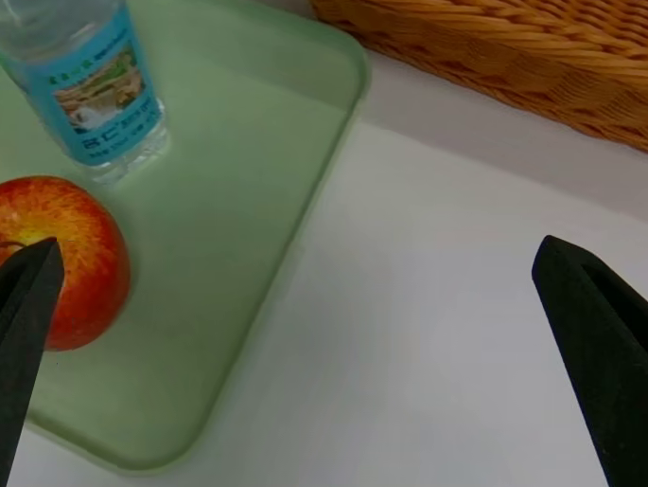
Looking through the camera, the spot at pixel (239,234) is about 32.5 cm away.
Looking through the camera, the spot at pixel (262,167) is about 34.0 cm away.
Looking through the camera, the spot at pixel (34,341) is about 9.8 cm away.
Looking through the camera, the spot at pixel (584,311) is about 10.5 cm away.
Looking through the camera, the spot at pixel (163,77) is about 35.8 cm away.
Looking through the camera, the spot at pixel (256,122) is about 35.0 cm away.
